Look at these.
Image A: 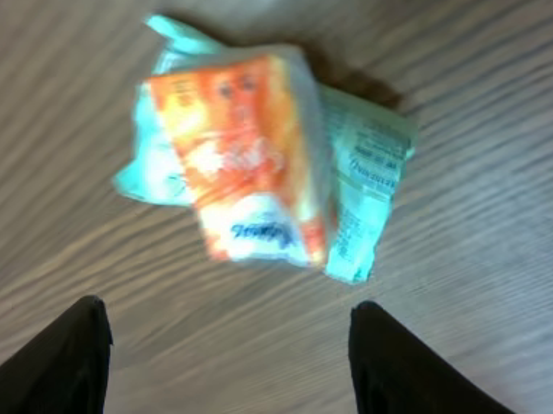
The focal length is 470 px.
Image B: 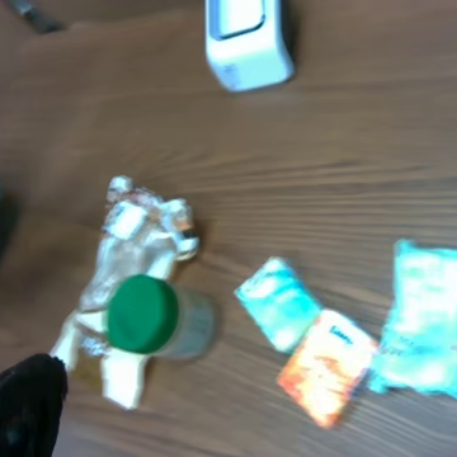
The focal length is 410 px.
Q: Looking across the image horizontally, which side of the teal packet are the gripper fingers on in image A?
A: left
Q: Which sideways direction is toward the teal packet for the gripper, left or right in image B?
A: right
